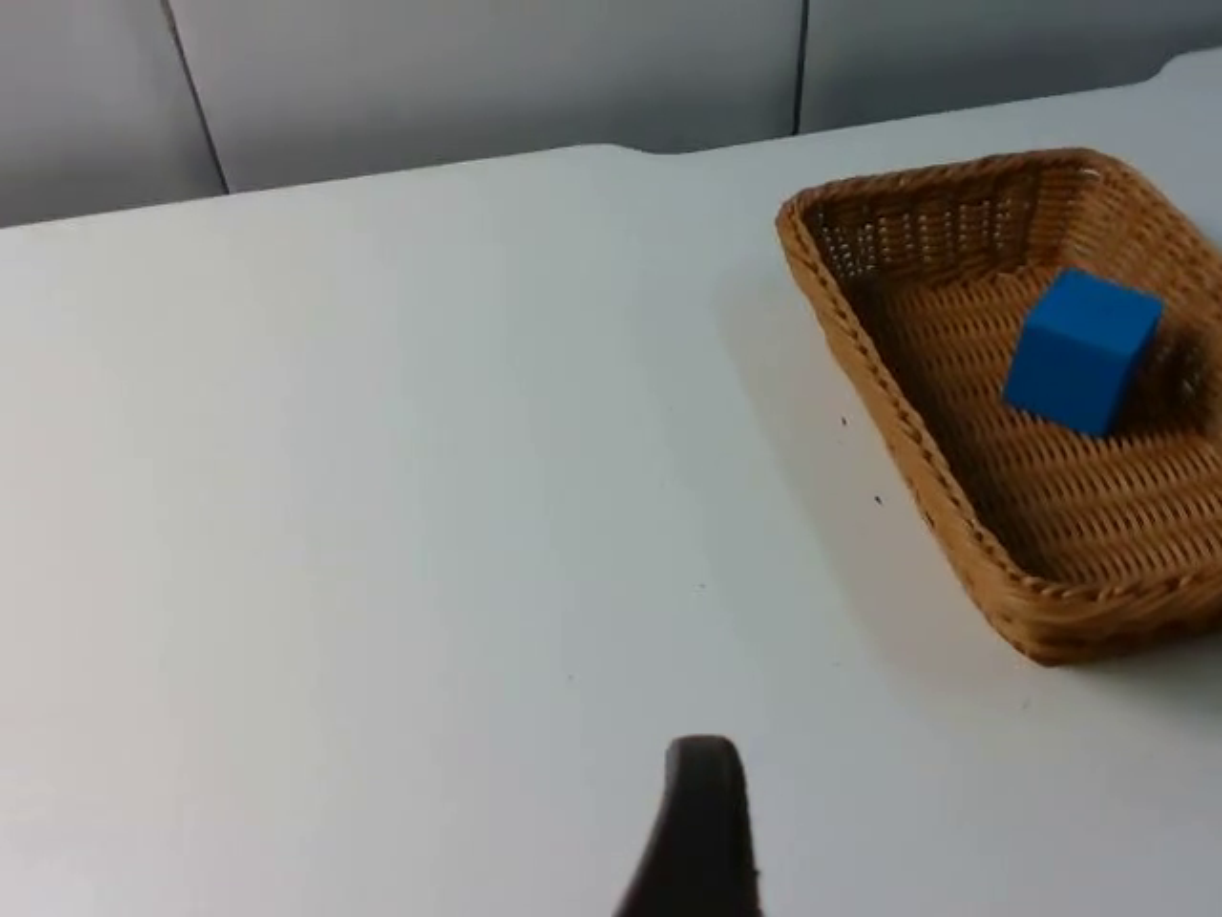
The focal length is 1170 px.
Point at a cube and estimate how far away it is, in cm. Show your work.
Pixel: (1081, 350)
Edge pixels: (1053, 420), (1107, 281)
Apparent span = sqrt((1107 - 1053)^2 + (420 - 281)^2) = 149 px
Real span ≈ 6.9 cm
Distance = focal length * real span / apparent span = 1170 * 6.9 / 149 = 54.2 cm
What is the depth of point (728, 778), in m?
0.104
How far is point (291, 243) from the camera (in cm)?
72.1
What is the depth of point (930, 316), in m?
0.632
